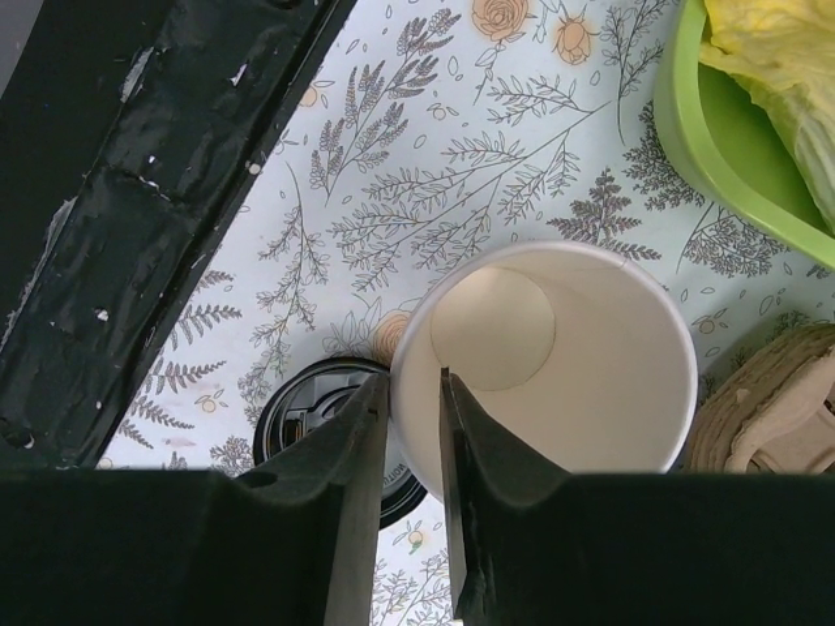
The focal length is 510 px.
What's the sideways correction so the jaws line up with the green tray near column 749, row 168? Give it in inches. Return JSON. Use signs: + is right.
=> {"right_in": 6.4}
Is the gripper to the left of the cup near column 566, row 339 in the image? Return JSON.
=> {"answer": true}
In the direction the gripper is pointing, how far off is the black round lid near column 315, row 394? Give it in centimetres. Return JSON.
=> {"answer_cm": 6.1}
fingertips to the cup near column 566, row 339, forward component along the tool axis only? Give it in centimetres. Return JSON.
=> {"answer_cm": 6.0}
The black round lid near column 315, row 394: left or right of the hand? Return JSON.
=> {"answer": "left"}
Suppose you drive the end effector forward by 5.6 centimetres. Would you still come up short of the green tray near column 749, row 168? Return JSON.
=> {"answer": true}
